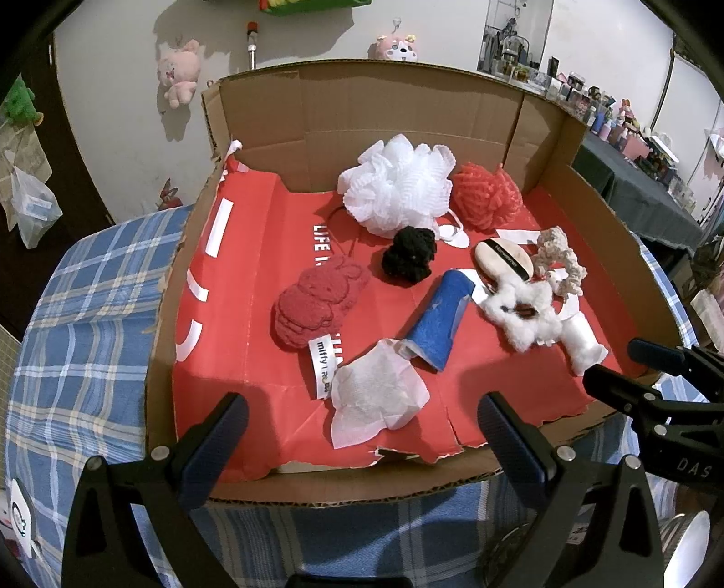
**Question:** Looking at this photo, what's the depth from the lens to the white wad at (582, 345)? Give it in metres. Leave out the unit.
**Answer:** 0.163

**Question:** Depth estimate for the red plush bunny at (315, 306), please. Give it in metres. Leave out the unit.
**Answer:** 0.159

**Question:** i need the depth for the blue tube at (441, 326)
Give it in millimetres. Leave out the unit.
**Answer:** 166

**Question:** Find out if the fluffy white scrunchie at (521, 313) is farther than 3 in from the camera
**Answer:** yes

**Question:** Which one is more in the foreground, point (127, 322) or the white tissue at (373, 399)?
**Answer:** white tissue at (373, 399)

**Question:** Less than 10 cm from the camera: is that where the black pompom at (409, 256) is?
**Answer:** no

